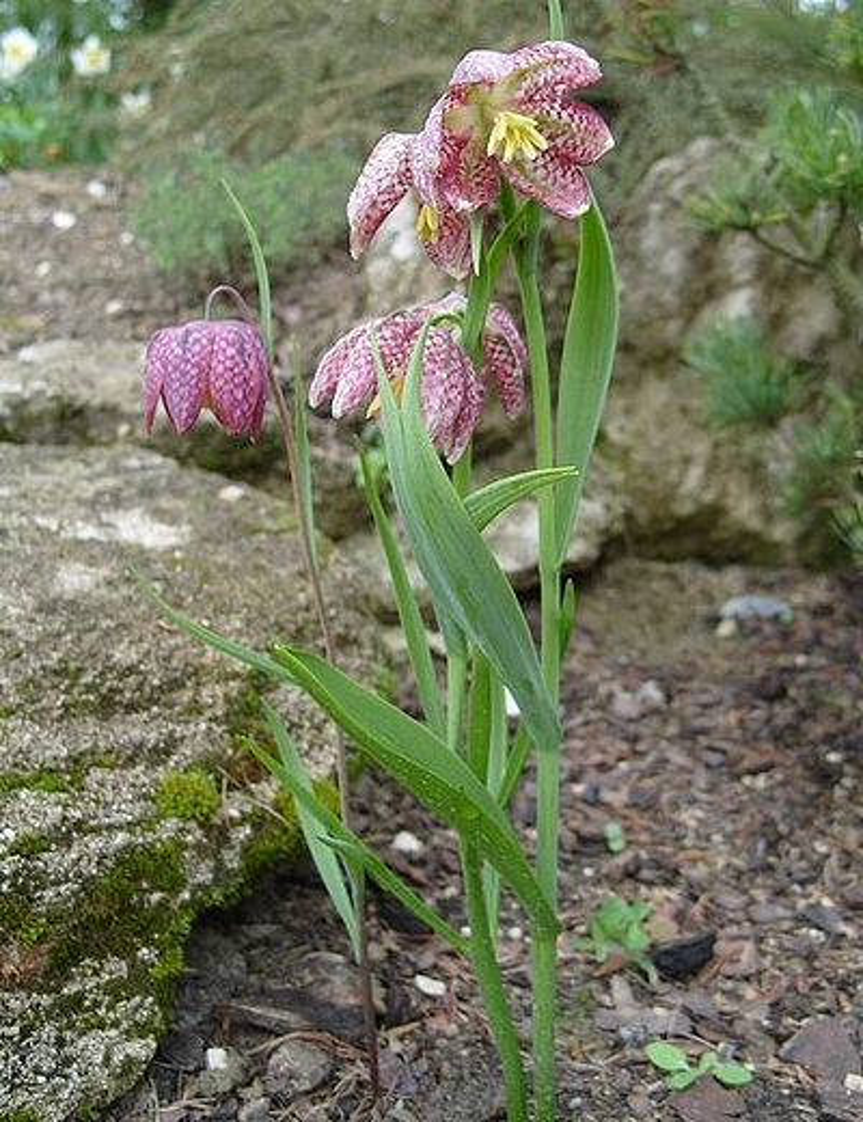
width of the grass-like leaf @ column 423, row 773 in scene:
1.6 centimetres
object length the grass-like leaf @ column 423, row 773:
11.3 centimetres
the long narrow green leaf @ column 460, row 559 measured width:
1.9 centimetres
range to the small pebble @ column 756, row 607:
100.6 centimetres
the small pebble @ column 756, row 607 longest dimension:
3.5 centimetres
